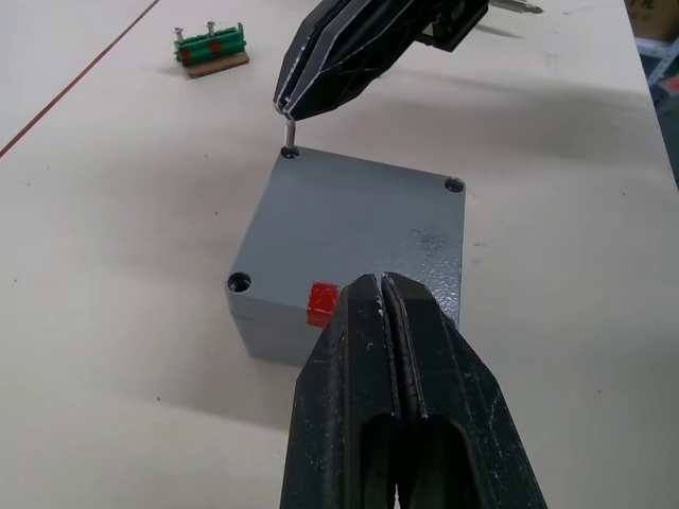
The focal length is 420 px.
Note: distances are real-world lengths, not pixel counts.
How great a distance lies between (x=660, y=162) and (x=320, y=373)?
11.93 inches

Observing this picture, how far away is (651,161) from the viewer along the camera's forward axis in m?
0.269

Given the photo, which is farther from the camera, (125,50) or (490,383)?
(125,50)

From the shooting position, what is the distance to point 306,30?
0.146m

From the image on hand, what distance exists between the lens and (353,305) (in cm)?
7.6

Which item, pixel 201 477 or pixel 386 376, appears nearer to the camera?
pixel 386 376

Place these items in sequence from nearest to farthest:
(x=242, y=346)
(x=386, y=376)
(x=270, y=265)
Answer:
(x=386, y=376), (x=270, y=265), (x=242, y=346)

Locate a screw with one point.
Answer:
[291, 136]

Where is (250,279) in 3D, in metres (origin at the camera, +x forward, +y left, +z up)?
(0.131, 0.028, -0.008)

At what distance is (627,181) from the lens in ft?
0.835

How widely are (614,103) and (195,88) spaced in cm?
29.6

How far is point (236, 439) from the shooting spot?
155mm

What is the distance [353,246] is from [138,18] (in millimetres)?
286

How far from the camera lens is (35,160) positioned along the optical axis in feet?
0.737

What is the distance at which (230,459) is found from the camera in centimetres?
15.1

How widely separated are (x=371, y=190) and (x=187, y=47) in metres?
0.187

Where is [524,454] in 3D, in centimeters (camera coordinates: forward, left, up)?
(5.6, -2.5, -2.7)

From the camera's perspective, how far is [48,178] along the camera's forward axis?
218mm
